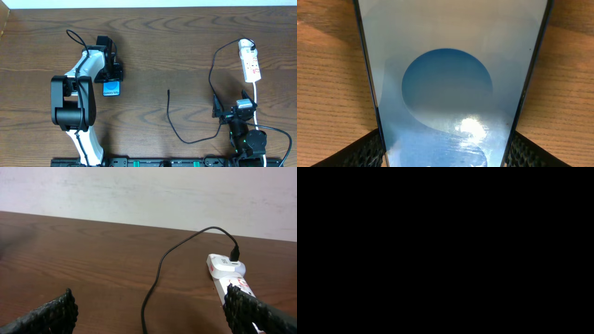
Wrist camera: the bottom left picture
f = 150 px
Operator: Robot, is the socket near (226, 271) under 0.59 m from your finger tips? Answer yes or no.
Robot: Yes.
